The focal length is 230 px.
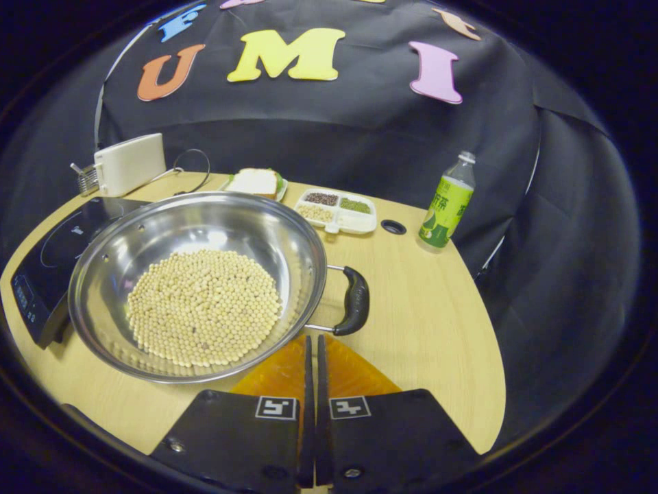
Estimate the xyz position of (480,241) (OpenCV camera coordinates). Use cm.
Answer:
(58.9, -2.6, 70.8)

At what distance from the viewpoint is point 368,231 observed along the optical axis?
1.288 ft

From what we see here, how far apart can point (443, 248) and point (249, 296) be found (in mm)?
376

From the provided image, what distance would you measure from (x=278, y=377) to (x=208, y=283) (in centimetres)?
17.5

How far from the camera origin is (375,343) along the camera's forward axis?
21.8 centimetres

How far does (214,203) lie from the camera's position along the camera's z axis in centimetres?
26.0

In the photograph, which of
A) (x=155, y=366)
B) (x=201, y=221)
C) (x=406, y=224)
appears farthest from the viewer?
(x=406, y=224)

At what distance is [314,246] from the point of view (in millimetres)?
207

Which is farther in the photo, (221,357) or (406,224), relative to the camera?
(406,224)

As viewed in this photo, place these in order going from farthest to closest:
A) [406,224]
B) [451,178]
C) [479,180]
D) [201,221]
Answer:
[479,180]
[406,224]
[451,178]
[201,221]

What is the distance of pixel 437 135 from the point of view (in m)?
0.542

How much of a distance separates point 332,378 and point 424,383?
0.532 ft

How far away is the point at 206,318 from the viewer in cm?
18.4

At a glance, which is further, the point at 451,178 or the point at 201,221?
the point at 451,178

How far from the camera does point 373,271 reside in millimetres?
321

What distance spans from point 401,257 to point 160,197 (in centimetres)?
55.4

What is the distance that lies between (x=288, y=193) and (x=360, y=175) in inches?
10.71

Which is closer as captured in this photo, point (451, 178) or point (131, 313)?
point (131, 313)

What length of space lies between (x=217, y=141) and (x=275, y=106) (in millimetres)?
236

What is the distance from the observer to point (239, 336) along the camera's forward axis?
0.579 ft

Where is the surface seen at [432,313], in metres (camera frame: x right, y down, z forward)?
(0.142, 0.101, 0.263)

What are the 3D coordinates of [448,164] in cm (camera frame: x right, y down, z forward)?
(39.2, -30.2, 59.4)

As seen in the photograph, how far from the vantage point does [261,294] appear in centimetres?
22.0
